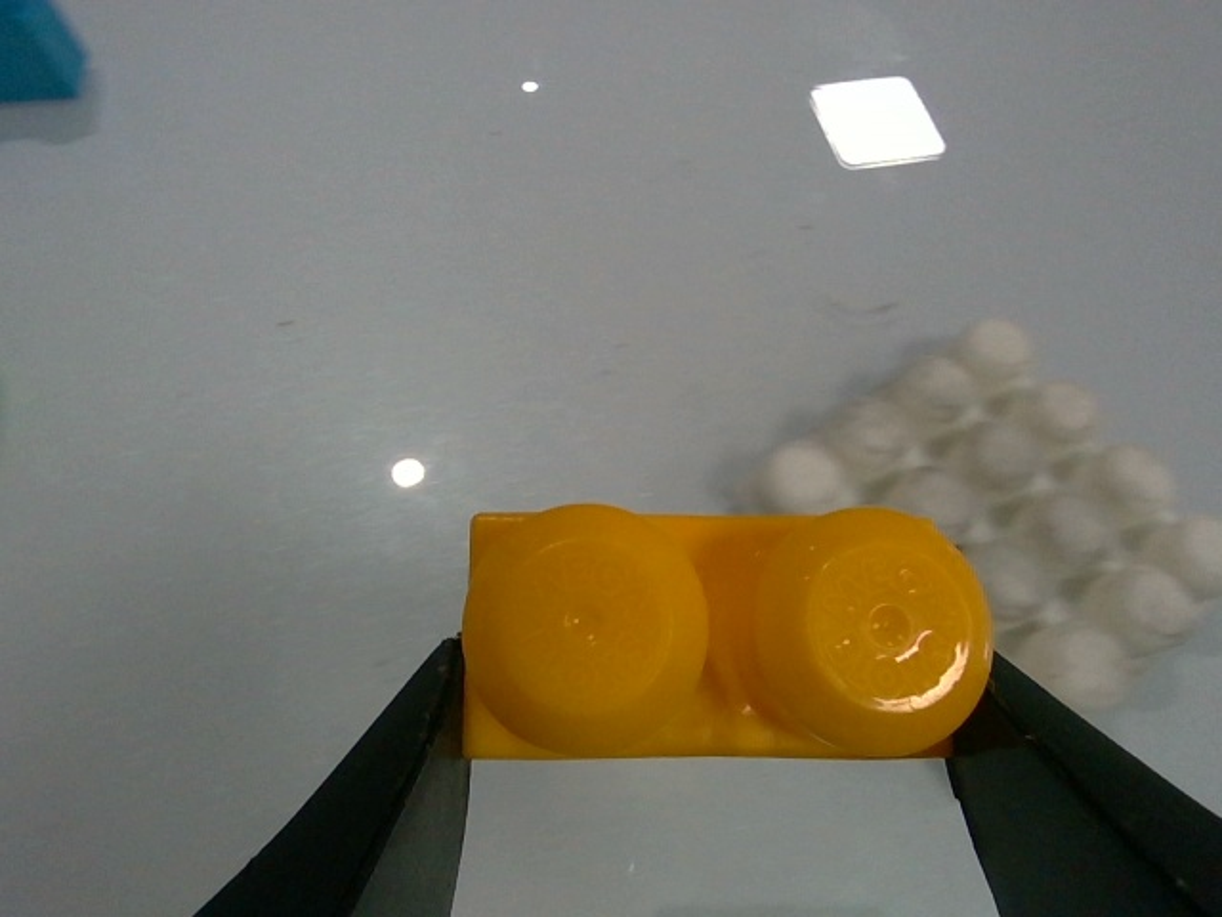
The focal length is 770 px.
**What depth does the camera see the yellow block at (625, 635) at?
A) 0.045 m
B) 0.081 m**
B

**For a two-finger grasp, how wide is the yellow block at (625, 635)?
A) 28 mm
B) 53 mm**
A

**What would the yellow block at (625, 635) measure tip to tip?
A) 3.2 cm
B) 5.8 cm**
B

